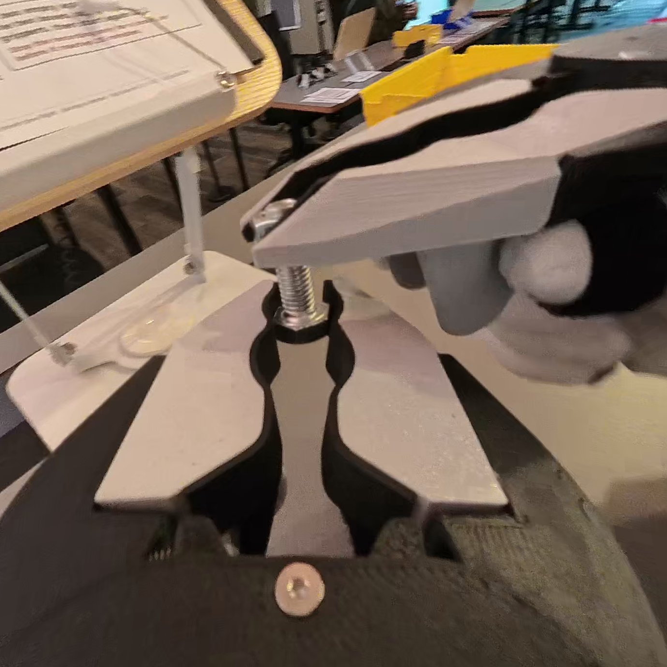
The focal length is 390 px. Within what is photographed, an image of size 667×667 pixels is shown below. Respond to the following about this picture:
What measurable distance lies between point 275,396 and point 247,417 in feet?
0.676

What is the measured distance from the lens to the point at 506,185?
0.263ft

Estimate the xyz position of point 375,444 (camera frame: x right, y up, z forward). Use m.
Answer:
(0.007, -0.020, 0.074)

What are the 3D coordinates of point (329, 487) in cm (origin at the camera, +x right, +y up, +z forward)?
(-0.1, -2.9, 7.6)

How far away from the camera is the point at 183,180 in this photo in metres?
0.288

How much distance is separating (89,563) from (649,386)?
30.8 cm

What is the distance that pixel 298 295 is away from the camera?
104mm

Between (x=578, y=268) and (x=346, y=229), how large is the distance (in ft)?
0.175

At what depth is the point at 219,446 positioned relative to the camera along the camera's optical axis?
0.071 metres

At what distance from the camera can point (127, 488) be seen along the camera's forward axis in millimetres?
63

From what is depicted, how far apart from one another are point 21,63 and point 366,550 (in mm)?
315

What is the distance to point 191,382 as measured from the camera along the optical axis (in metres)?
0.084

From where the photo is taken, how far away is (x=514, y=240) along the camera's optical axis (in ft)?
0.324

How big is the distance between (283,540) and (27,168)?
0.741 feet

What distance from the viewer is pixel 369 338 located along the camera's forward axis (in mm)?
100

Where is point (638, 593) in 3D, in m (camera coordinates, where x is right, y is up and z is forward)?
(0.040, -0.034, 0.057)

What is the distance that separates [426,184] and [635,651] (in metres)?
0.078

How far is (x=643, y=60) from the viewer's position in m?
0.104
